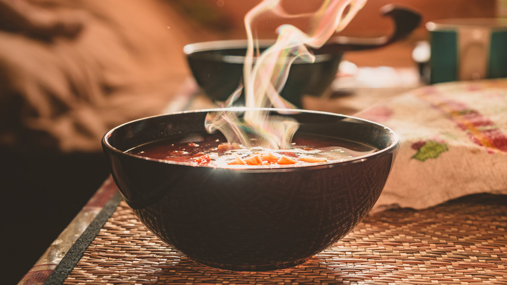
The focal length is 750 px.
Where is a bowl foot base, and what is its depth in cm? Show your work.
Position in the image: (253, 266)
Opposite edges: (195, 261), (308, 258)
Size in pixels = √((308 - 195)² + (261 - 258)²) = 113 px
Actual size ≈ 5.8 cm
Distance from the camera = focal length · actual size / size in pixels = 750 · 5.8 / 113 = 38.5 cm
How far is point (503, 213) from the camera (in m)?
0.488
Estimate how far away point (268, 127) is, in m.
0.474
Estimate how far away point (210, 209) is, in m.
0.356
